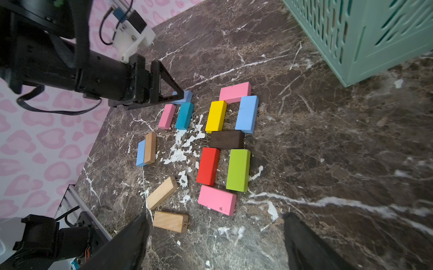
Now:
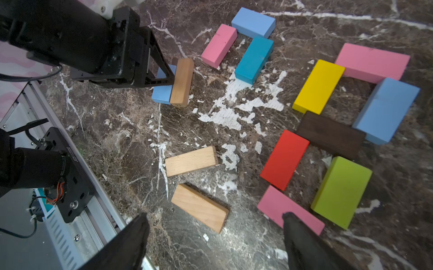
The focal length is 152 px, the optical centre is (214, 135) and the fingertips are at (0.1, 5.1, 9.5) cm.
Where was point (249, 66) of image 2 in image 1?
[181, 120]
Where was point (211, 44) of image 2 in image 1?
[162, 117]
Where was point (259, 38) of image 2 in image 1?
[183, 103]
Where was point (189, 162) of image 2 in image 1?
[159, 193]
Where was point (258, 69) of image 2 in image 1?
[186, 119]
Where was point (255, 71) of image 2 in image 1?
[184, 121]
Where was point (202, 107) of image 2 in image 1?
[165, 155]
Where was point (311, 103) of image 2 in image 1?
[212, 126]
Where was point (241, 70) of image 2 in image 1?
[177, 124]
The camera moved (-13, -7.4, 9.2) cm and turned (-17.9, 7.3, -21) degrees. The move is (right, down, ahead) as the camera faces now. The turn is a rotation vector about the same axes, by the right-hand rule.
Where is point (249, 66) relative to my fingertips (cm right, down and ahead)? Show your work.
Same point in image 1: (181, 120)
Lens distortion: small
Corrected for the turn = (181, 120) rotated by (17.9, -7.3, 21) degrees = (174, 52)
Disparity in x = 174 - 249 = -75 px
Pixels from centre = 174 - 214 = -40 px
Depth = (focal length * move right - pixels from centre * move ahead) / disparity = (152 * (-13) - (-40) * 9.2) / (-75) = (-1976 - (-368)) / (-75) = -1608 / (-75) = 21.4 cm
Right of the camera ≈ 5.0 cm
Down from the camera ≈ -9.2 cm
From the fingertips = (right, down, depth) - fingertips = (5.0, -9.2, 21.4) - (0.1, 5.1, 9.5) = (4.9, -14.3, 11.9) cm
Between the fingers? no
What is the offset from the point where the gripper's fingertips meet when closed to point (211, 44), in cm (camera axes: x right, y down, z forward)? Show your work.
Same point in image 1: (162, 117)
Lens distortion: small
Corrected for the turn = (162, 117) rotated by (17.9, -7.3, 21) degrees = (153, 38)
Disparity in x = 153 - 211 = -58 px
Pixels from centre = 153 - 214 = -61 px
Depth = (focal length * move right - pixels from centre * move ahead) / disparity = (152 * (-13) - (-61) * 9.2) / (-58) = (-1976 - (-561.2)) / (-58) = -1414.8 / (-58) = 24.4 cm
Right of the camera ≈ -0.5 cm
Down from the camera ≈ -13.7 cm
From the fingertips = (right, down, depth) - fingertips = (-0.5, -13.7, 24.4) - (0.1, 5.1, 9.5) = (-0.6, -18.8, 14.9) cm
Between the fingers? no
